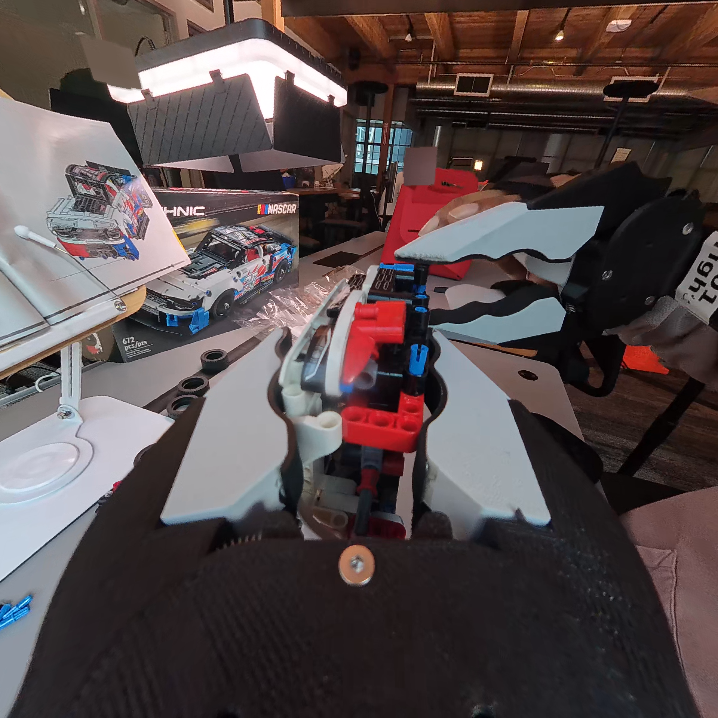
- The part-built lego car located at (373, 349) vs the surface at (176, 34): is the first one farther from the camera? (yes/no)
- no
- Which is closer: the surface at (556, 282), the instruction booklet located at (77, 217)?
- the surface at (556, 282)
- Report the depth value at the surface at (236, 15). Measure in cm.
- roughly 416.0 cm
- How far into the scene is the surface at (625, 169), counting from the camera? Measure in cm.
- roughly 13.7 cm
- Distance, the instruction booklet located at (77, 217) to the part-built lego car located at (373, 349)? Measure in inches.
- roughly 15.9 in
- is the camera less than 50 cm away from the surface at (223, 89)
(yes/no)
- yes
